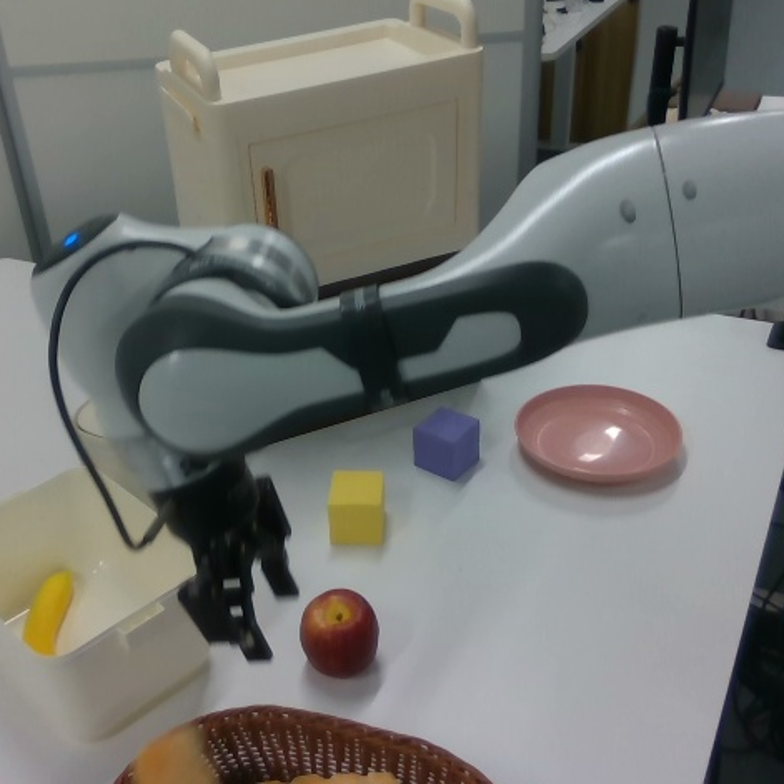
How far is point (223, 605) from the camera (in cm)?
72.3
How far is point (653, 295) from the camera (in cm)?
54.3
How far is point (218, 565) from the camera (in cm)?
72.8
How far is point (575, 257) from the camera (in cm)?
52.4
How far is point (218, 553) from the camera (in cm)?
72.9
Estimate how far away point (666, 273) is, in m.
0.534
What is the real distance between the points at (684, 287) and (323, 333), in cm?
19.5
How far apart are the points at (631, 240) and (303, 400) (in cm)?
19.1
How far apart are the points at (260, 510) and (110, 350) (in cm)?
23.2
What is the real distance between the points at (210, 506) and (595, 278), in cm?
31.2
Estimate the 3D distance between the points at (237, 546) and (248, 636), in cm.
7.1
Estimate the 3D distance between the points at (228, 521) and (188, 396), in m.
0.198
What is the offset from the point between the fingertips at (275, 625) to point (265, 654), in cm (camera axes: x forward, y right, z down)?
-3.6, -0.7, 1.4
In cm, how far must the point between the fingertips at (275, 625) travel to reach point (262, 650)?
4.1
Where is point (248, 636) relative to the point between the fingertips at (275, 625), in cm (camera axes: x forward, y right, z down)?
-5.1, -1.9, -0.3
